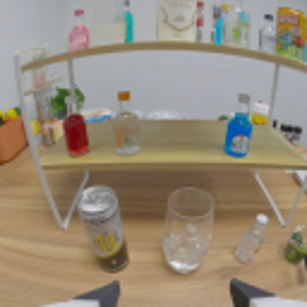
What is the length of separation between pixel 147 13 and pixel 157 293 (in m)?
2.130

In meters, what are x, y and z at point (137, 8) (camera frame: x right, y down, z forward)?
(-0.182, -1.430, 1.659)

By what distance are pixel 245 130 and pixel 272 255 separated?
23.8cm

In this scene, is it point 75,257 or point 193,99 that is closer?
point 75,257

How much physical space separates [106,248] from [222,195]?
31.3 centimetres

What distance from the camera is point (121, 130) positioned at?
0.305 meters

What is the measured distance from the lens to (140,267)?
0.313 meters

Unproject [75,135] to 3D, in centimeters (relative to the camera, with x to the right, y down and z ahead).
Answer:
(-12.3, -3.1, 31.5)

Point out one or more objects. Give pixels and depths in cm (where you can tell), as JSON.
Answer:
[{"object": "wooden table", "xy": [34, 255], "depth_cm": 32.6}, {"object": "red bottle", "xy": [77, 133], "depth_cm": 31.5}, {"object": "orange pot", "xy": [6, 137], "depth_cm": 64.0}, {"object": "two-tier wooden shelf", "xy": [178, 144], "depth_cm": 35.6}, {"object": "small clear bottle", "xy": [250, 238]}, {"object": "clear glass", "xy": [188, 231]}]

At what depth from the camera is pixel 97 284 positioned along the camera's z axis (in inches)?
11.14

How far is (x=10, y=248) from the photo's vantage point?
13.15 inches

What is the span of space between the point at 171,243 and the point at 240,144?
18.0 cm

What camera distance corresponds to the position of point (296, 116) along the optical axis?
2.060 meters

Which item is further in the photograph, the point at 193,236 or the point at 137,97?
the point at 137,97

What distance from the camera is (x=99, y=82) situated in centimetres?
203.1

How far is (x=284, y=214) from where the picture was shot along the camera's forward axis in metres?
0.404

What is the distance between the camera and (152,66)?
194.0 cm

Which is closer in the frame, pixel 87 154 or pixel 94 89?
pixel 87 154
